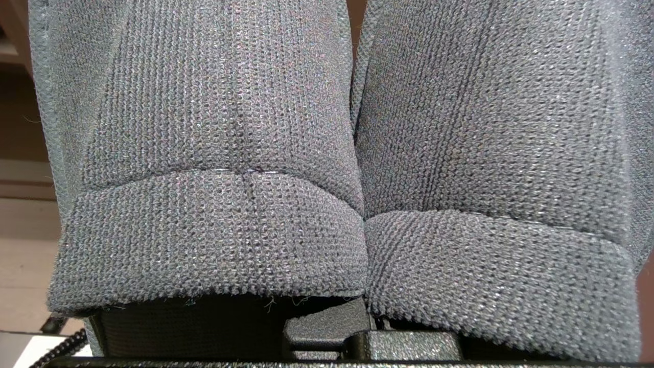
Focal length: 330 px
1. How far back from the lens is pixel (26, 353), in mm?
443 millimetres.
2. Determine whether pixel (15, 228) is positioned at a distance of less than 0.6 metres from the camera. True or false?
False.
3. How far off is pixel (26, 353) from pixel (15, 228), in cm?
55.8 centimetres.
